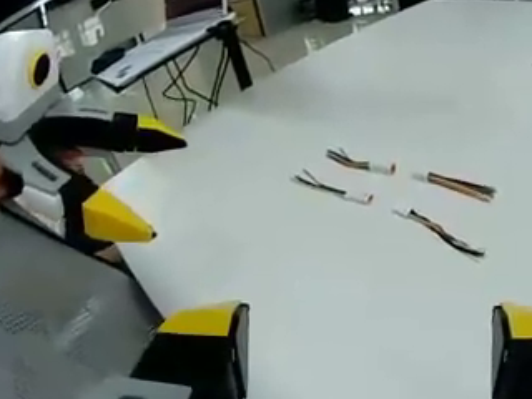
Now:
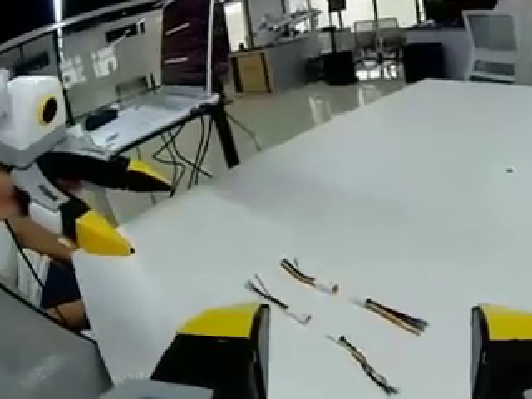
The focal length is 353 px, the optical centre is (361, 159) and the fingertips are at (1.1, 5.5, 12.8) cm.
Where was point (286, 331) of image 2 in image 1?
[347, 214]
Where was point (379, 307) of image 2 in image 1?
[443, 179]
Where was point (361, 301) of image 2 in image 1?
[423, 176]
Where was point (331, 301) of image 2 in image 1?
[391, 180]
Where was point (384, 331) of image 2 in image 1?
[455, 201]
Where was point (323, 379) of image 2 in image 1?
[395, 252]
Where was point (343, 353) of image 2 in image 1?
[414, 225]
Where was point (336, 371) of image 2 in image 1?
[409, 242]
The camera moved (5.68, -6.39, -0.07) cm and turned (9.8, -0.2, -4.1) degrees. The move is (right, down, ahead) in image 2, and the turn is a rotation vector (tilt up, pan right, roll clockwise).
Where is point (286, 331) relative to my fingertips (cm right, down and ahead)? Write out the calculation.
In image 1: (347, 214)
Lens distortion: too large to triangulate
Estimated depth ≈ 30.8 cm
Right of the camera ≈ -7.2 cm
Down from the camera ≈ 16.8 cm
From the fingertips = (right, down, depth) - fingertips = (-7.2, 16.8, 30.8) - (1.1, 5.5, 12.8) = (-8.3, 11.3, 18.0) cm
Between the fingers? no
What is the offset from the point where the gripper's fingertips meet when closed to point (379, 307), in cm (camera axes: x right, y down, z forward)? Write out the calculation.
In image 1: (443, 179)
Lens distortion: small
Corrected for the turn = (443, 179) rotated by (-9.8, 0.2, 4.1) degrees = (443, 247)
Parallax in x = 443 - 379 = 64 px
Pixels from centre = 443 - 361 = 82 px
Depth = (focal length × move right - pixels from centre × move ahead) / parallax = (353 × 5.68 - 82 × (-0.07)) / 64 = (2005.04 - (-5.74)) / 64 = 2010.78 / 64 = 31.4 cm
Right of the camera ≈ 1.8 cm
Down from the camera ≈ 14.1 cm
From the fingertips = (right, down, depth) - fingertips = (1.8, 14.1, 31.4) - (1.1, 5.5, 12.8) = (0.7, 8.6, 18.6) cm
Between the fingers? no
